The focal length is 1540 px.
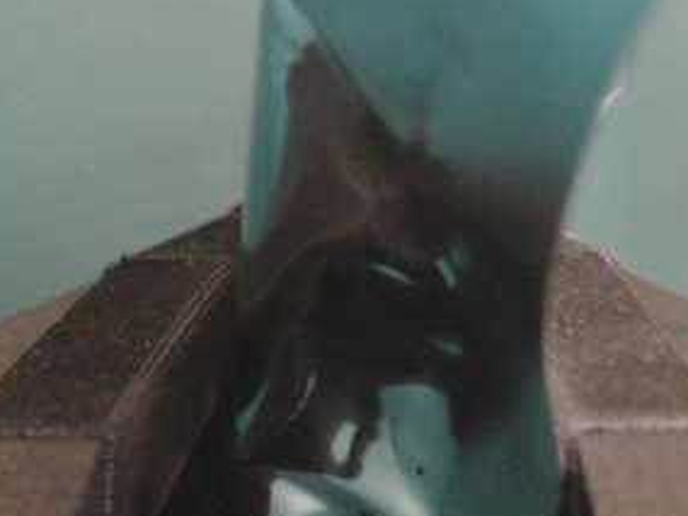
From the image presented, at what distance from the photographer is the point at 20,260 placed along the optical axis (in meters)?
0.17

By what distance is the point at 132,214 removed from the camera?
17.7 centimetres

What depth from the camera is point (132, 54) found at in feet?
0.61

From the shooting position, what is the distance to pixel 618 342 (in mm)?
107

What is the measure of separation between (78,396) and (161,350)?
0.033 ft

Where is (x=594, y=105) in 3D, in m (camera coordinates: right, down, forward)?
(0.032, -0.020, 0.197)

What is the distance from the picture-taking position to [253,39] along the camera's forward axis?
0.19 m

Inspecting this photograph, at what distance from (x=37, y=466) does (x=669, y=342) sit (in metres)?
0.04

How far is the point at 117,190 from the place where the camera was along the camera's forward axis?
0.584ft

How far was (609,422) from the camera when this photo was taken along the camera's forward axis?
0.09m

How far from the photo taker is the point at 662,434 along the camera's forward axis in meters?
0.09

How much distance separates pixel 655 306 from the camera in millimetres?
114

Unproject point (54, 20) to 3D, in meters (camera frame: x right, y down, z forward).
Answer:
(-0.035, -0.029, 0.187)

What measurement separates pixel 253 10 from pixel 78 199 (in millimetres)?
33

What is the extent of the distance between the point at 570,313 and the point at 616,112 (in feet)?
0.30

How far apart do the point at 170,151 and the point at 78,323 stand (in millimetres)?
71

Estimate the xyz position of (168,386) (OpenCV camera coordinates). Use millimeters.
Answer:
(-12, 9, 107)
